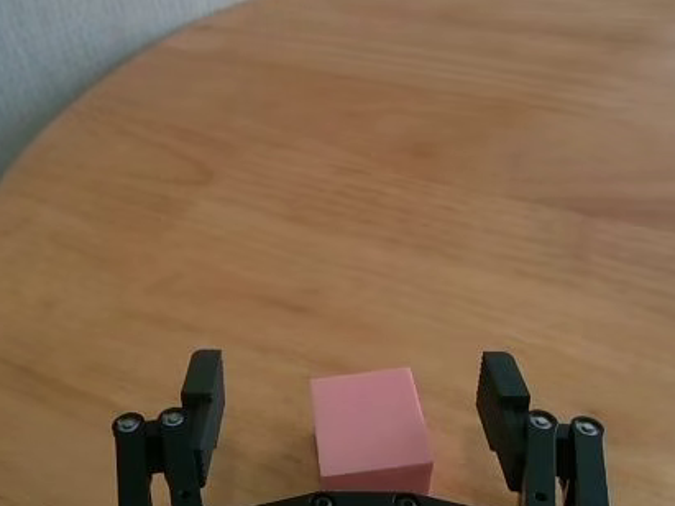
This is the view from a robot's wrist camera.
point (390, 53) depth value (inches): 15.2
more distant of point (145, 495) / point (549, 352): point (549, 352)
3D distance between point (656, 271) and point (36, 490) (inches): 9.3
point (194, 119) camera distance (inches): 13.5
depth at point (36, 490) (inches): 8.0
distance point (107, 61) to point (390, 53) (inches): 7.1
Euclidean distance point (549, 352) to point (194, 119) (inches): 8.5
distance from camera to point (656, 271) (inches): 10.1
